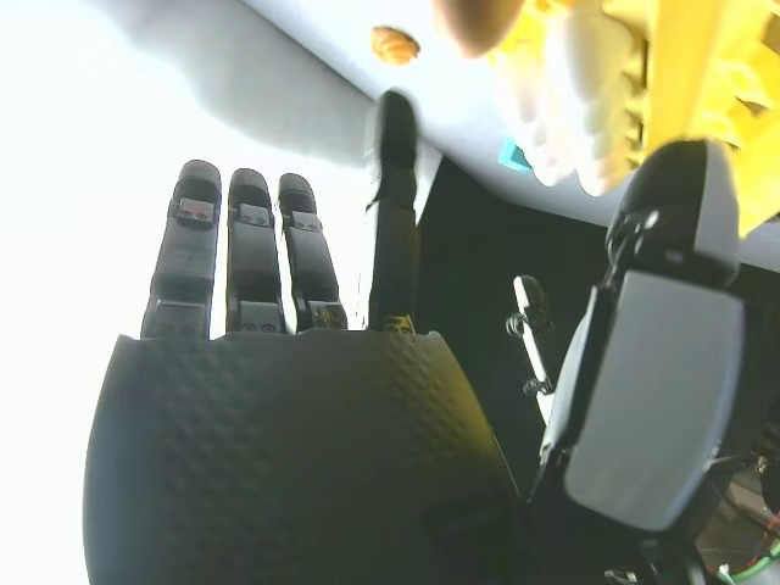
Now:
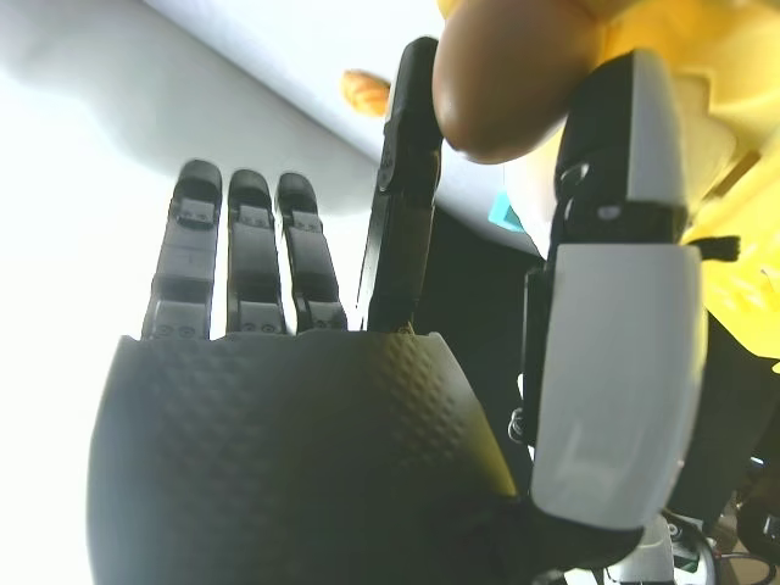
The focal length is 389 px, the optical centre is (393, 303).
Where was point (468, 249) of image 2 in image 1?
[486, 206]
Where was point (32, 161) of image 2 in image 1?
[142, 108]
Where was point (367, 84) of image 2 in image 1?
[391, 36]
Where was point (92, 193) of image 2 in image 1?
[181, 135]
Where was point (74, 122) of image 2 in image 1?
[170, 79]
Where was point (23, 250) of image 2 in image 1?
[135, 178]
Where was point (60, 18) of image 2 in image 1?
out of view
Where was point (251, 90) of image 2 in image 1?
[296, 55]
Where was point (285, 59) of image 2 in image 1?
[326, 23]
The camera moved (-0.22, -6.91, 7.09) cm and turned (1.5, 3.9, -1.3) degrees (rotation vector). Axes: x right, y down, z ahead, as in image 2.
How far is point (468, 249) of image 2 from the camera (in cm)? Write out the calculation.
In image 1: (486, 206)
Lens distortion: small
With the camera's turn undone = (486, 206) rotated by (-1.5, -3.9, 1.3) degrees = (460, 220)
Parallax in y = 220 − 249 = -29 px
Pixels from centre = 220 − 303 = -83 px
Depth = (focal length × move down − pixels from centre × move ahead) / parallax = (389 × (-6.91) − (-83) × 7.09) / (-29) = (-2687.99 − (-588.47)) / (-29) = -2099.52 / (-29) = 72.4 cm
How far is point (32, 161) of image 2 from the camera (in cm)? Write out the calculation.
In image 1: (142, 108)
Lens distortion: too large to triangulate
Estimated depth ≈ 22.3 cm
